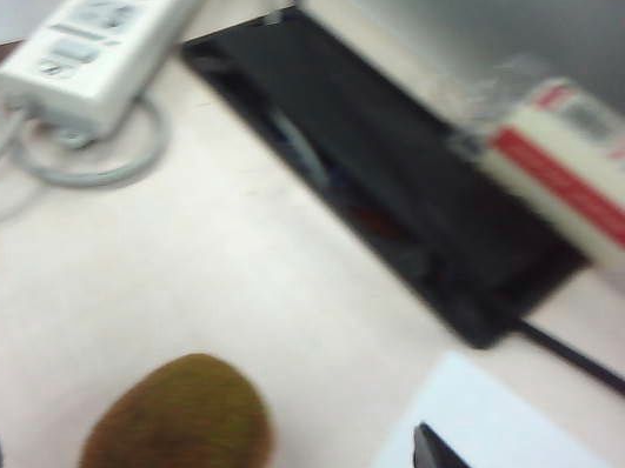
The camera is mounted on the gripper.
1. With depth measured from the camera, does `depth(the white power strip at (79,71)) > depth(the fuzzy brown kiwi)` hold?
Yes.
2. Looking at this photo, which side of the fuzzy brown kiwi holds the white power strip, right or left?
Left.
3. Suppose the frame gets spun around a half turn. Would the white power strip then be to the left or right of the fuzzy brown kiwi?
Right.
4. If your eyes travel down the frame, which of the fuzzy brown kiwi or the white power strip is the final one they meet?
The fuzzy brown kiwi.
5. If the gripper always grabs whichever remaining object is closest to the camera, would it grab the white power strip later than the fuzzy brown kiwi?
Yes.
